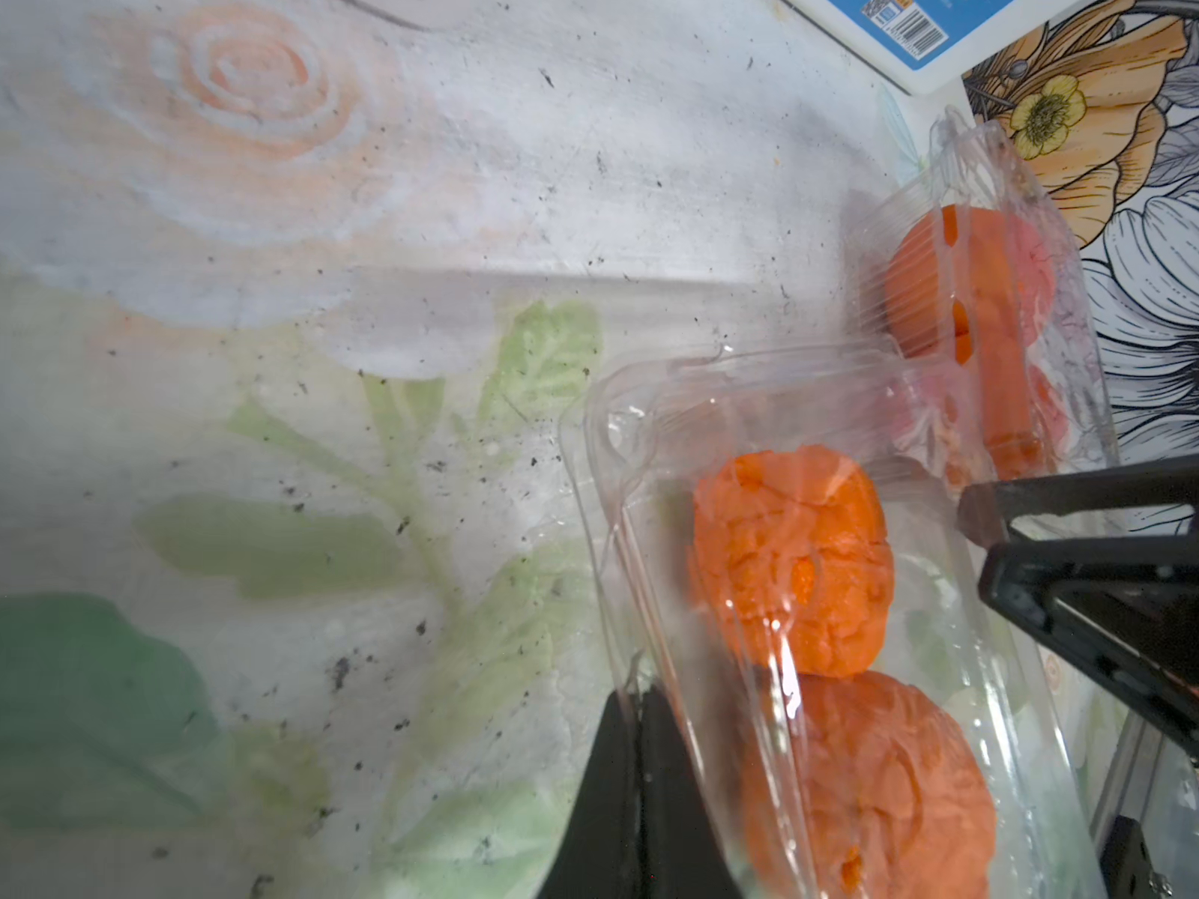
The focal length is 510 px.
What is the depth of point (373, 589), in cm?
11.0
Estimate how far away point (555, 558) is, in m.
0.14
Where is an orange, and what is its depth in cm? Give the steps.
Pixel: (790, 535)
Opposite edges: (693, 561), (892, 561)
Size in pixels = 892 − 693 = 199 px
Actual size ≈ 6.0 cm
Depth = focal length × actual size / size in pixels = 510 × 6.0 / 199 = 15.4 cm
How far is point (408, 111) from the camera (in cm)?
13.4
